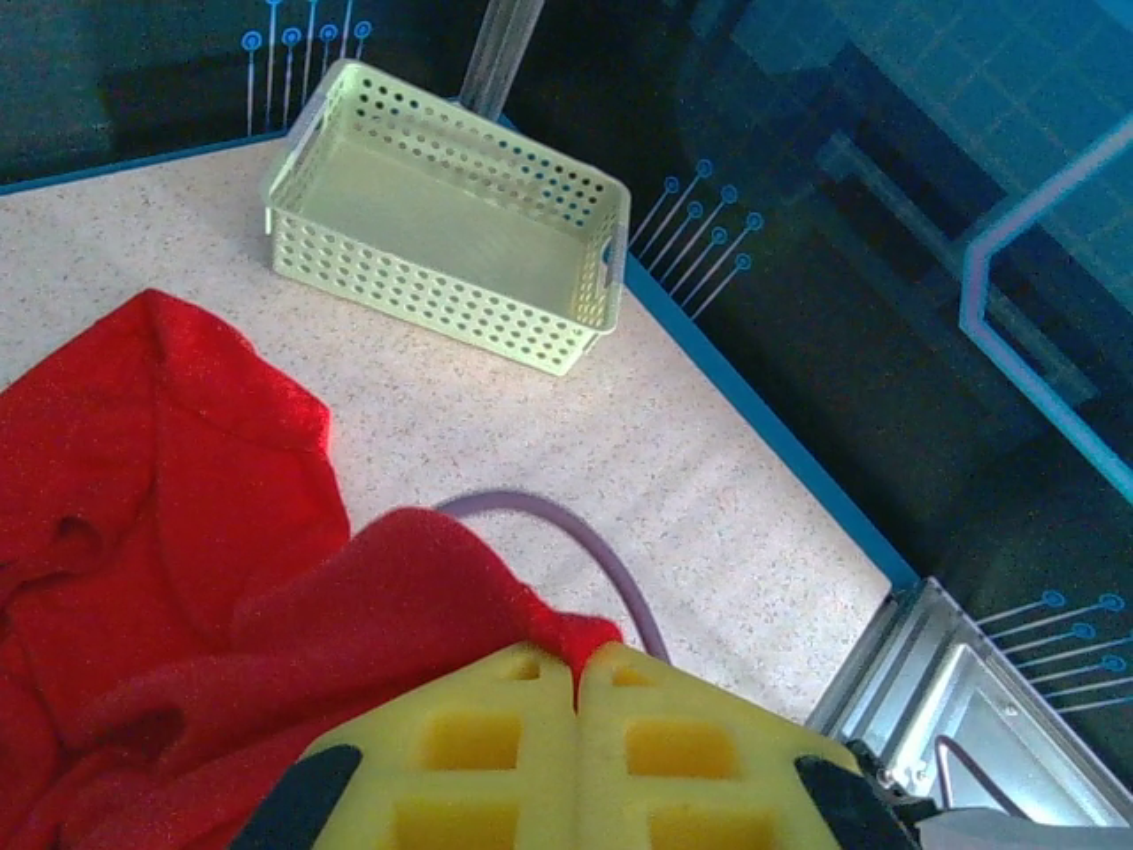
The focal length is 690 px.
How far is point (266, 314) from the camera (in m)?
0.547
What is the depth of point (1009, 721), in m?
0.654
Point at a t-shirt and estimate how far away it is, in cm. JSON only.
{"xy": [160, 532], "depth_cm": 41.6}
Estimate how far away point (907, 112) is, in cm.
53.8
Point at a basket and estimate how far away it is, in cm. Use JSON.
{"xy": [452, 213], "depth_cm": 68.6}
